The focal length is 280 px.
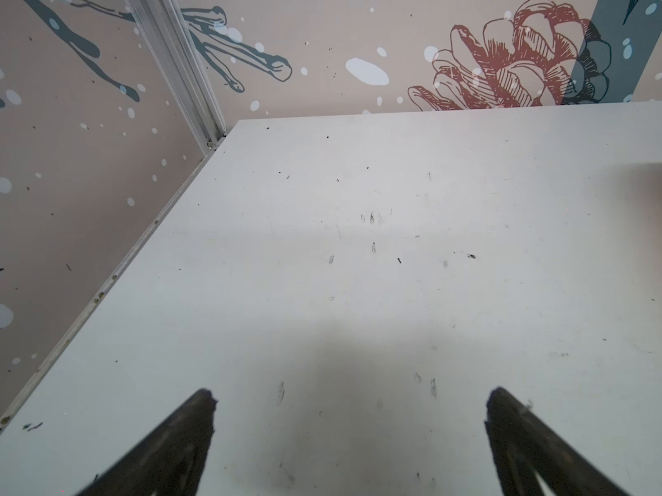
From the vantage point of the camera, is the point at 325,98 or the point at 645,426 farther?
the point at 325,98

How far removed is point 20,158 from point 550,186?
0.500 meters

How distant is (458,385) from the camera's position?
17.3cm

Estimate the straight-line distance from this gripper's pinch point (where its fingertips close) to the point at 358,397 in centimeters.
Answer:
9.4

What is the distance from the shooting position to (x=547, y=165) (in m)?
0.288

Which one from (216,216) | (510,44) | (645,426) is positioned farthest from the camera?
(510,44)

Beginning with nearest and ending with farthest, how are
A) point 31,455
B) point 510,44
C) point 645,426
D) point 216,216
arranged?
point 645,426, point 31,455, point 216,216, point 510,44

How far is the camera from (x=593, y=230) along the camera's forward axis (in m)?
0.226

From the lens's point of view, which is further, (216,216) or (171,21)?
(171,21)

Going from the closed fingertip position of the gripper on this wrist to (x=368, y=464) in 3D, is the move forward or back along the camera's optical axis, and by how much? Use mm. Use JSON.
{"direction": "forward", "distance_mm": 62}

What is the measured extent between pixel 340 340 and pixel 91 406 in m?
0.174

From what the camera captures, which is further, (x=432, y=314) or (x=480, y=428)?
(x=432, y=314)

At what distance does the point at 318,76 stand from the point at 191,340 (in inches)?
14.69

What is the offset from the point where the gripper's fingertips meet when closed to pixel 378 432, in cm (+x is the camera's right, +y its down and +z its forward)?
(2.3, 5.3, 7.0)

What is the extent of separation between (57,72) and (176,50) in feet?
0.517

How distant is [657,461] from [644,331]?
7.4 cm

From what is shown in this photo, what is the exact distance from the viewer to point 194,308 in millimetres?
242

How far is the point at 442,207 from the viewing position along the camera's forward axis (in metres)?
0.273

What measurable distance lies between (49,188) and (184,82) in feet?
0.765

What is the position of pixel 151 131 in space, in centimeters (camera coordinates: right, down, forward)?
(-24.4, -15.0, 39.7)

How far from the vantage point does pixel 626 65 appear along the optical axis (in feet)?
1.111

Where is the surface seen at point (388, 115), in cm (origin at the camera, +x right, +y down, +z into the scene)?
(8.7, -18.3, 40.5)

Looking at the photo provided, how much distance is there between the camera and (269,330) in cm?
21.8

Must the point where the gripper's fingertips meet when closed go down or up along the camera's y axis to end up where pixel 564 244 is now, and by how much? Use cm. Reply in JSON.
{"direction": "up", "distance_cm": 5.2}

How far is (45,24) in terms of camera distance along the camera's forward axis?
28.1 cm

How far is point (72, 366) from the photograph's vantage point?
0.741ft

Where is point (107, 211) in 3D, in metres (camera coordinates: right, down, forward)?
(-0.259, -0.040, 0.343)
